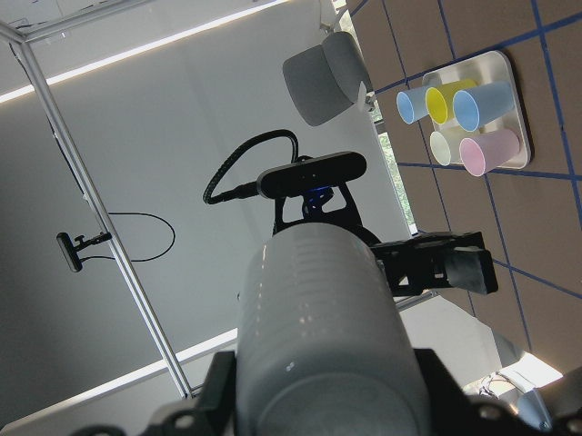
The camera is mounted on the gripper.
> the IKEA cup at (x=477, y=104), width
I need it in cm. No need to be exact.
~6 cm
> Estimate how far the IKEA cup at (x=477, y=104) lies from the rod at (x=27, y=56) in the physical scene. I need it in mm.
~1161 mm
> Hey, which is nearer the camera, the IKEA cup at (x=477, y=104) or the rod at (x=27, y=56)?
the IKEA cup
